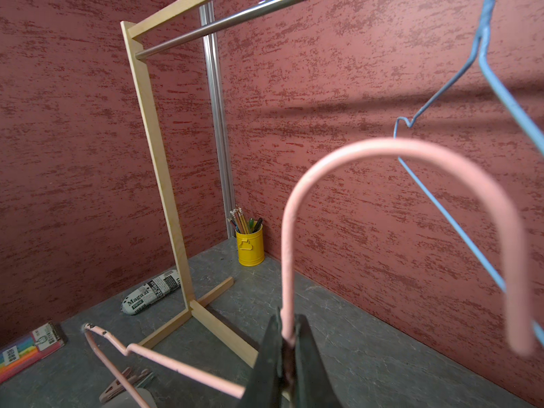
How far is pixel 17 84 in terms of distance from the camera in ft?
1.726

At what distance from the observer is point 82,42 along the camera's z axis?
0.577 meters

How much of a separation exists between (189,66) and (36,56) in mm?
353

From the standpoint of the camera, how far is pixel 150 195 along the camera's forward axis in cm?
76.0

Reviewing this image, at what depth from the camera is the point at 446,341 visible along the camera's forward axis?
46.4 cm

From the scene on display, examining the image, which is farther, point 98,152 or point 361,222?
point 98,152

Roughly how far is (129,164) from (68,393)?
0.506 metres

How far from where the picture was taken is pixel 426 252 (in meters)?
0.442

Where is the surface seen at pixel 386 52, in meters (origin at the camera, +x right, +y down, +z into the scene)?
(0.208, -0.256, 0.396)

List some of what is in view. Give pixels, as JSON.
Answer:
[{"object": "blue wire hanger", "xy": [542, 141]}]

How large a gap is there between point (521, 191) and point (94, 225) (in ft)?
3.103

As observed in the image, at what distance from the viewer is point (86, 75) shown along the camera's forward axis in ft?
1.949

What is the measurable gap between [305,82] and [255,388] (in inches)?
22.92

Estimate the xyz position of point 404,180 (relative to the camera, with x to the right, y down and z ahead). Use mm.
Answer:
(262, -43, 435)

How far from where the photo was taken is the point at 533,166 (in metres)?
0.301

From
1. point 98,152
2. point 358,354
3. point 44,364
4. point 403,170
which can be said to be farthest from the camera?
point 98,152

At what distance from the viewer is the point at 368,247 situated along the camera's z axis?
21.26 inches

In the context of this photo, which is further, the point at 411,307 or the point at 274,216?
the point at 274,216
